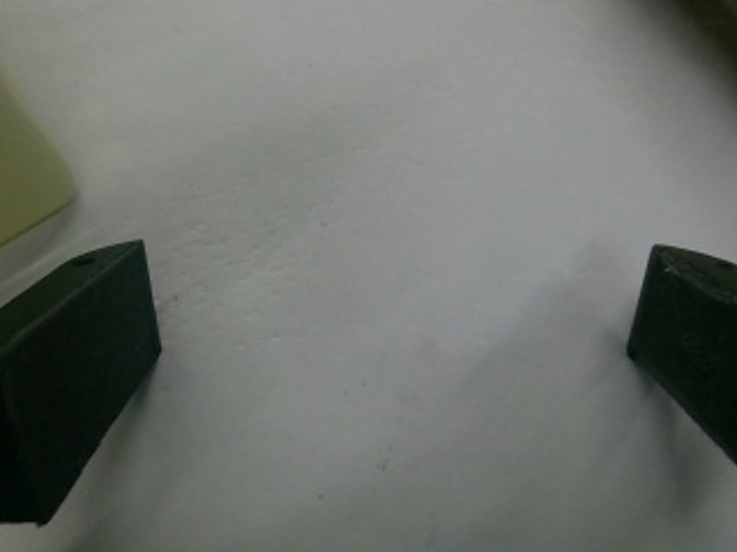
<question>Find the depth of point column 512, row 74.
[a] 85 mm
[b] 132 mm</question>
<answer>[b] 132 mm</answer>
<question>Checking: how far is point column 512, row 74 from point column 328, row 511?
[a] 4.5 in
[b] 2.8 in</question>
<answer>[a] 4.5 in</answer>
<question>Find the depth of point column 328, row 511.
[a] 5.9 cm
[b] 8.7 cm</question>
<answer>[b] 8.7 cm</answer>
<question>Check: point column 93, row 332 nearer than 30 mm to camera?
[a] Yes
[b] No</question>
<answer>[b] No</answer>
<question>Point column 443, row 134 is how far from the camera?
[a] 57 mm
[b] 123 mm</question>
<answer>[b] 123 mm</answer>
